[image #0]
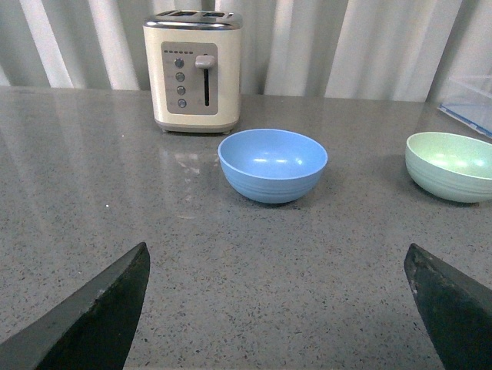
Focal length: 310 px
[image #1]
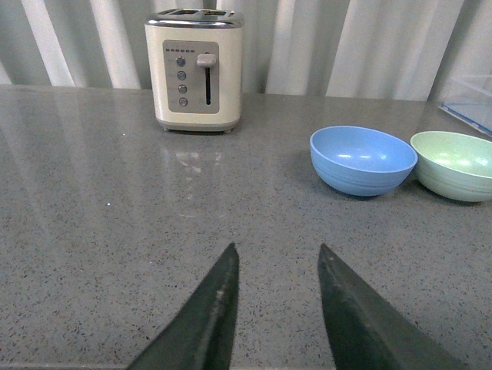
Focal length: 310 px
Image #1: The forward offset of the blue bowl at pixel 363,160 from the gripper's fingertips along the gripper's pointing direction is 33.2 cm.
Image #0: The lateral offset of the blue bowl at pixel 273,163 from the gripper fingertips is 3.1 cm to the right.
